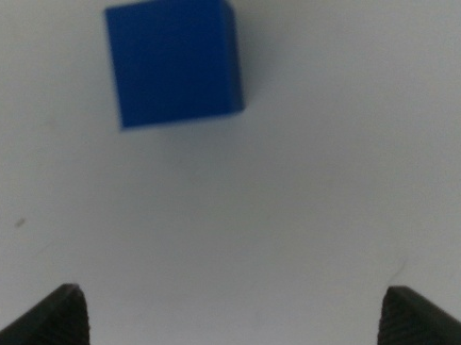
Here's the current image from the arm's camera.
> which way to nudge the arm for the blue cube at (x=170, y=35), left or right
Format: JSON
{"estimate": "left"}
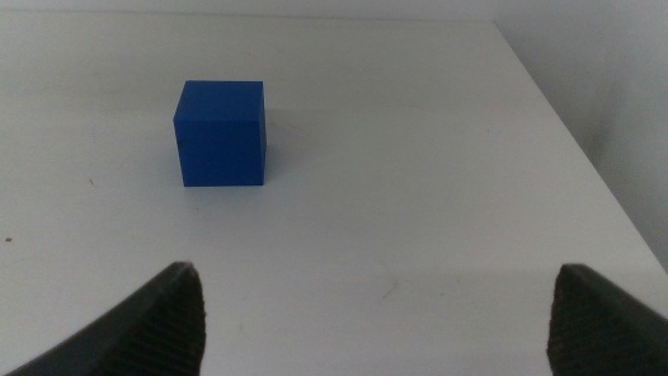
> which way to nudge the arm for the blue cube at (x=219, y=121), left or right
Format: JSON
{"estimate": "left"}
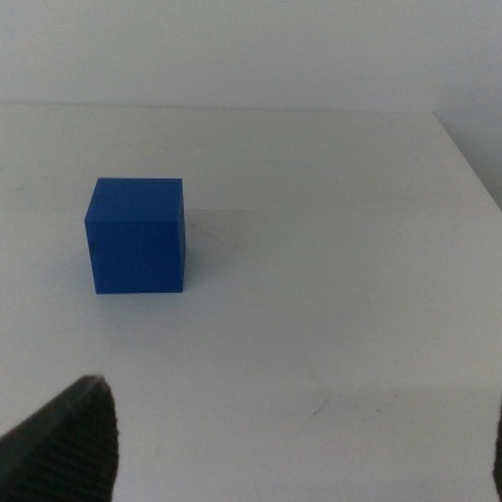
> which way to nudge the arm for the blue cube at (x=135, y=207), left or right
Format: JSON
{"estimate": "left"}
